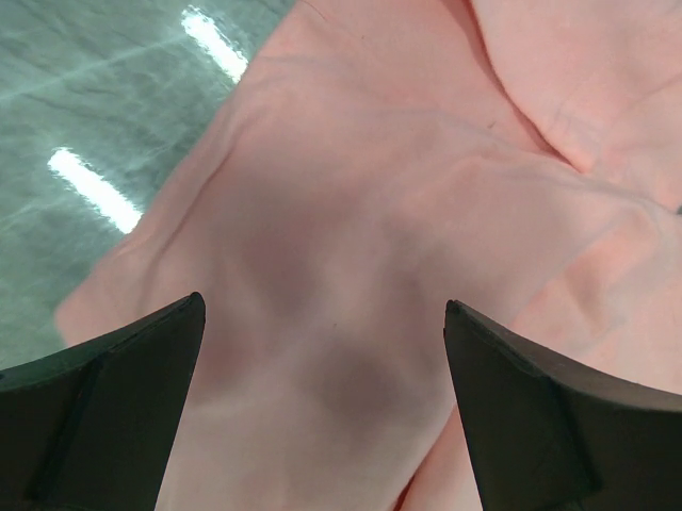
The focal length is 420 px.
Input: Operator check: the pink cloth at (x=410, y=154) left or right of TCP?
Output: right
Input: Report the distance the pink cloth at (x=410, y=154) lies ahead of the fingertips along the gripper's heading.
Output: approx. 0.070m
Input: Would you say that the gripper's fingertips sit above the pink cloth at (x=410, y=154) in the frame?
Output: no
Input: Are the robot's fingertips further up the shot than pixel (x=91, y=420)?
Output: yes
